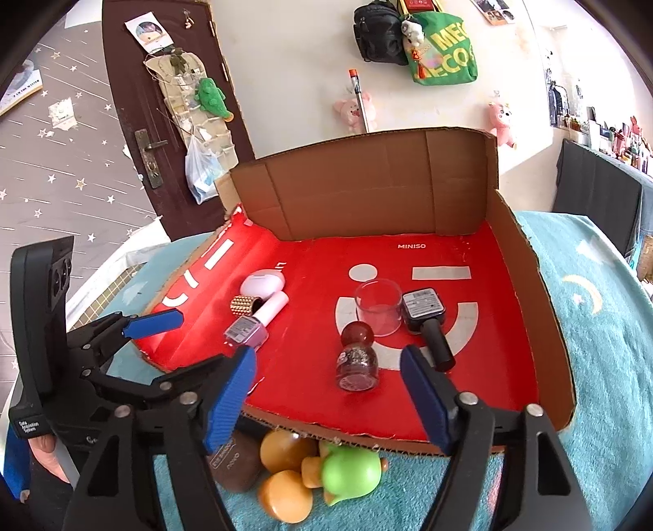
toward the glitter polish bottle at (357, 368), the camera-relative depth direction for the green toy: farther
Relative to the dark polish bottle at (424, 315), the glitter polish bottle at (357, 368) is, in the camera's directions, 2.3 in left, 1.2 in down and 1.1 in back.
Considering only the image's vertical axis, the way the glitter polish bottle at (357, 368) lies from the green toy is up.
